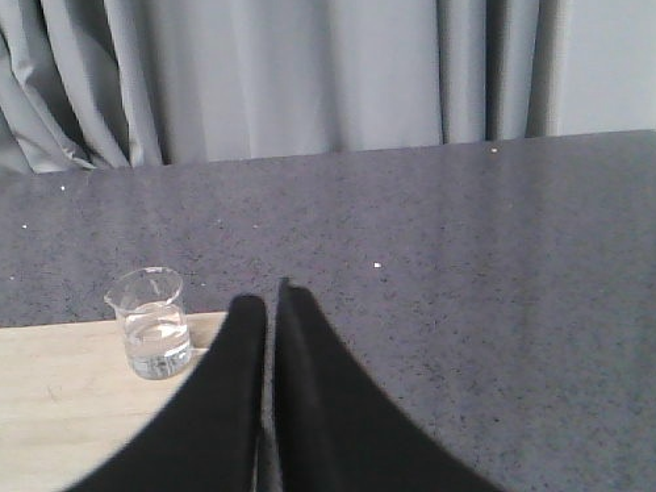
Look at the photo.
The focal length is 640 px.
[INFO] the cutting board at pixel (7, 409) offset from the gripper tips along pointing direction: 10 inches
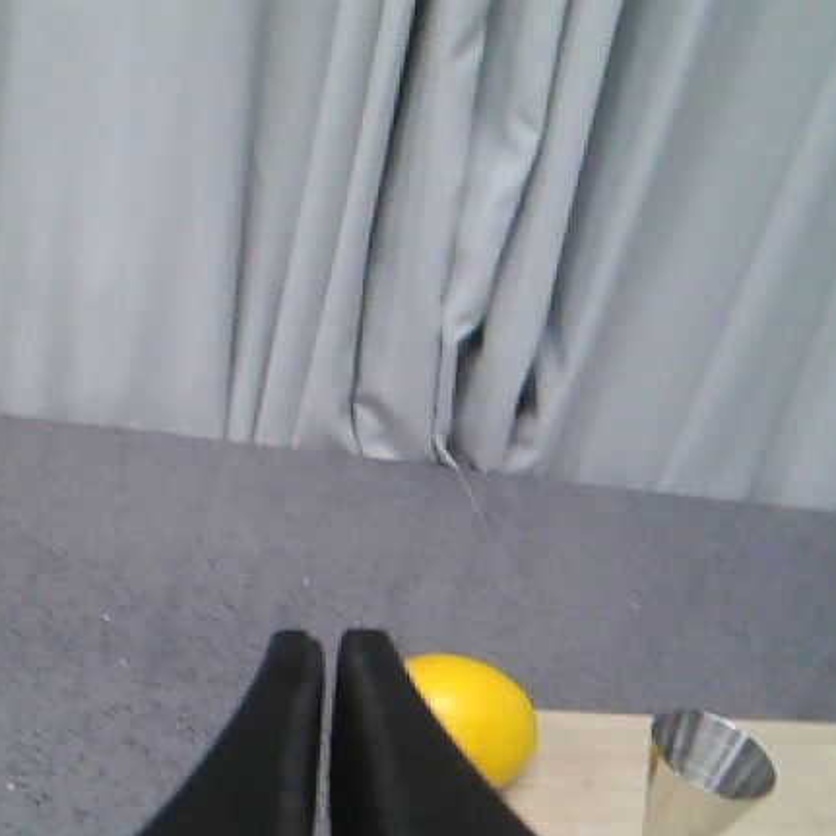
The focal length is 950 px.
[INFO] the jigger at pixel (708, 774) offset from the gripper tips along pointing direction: 8 inches
